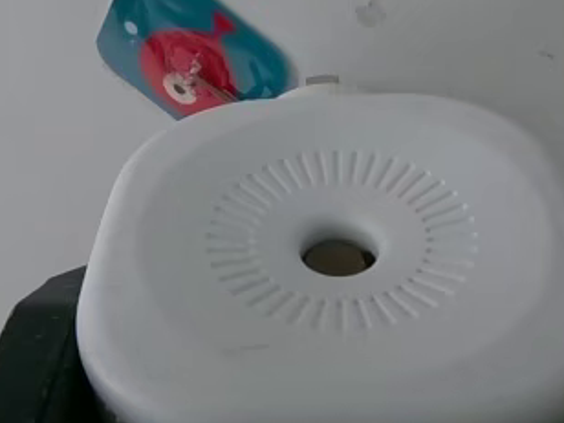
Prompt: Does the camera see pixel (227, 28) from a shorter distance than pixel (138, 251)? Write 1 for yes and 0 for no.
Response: 0

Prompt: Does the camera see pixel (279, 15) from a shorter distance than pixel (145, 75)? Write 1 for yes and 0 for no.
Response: 1

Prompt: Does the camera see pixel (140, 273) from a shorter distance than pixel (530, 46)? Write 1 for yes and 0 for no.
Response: 1

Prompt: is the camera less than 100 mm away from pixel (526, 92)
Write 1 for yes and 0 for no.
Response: 0

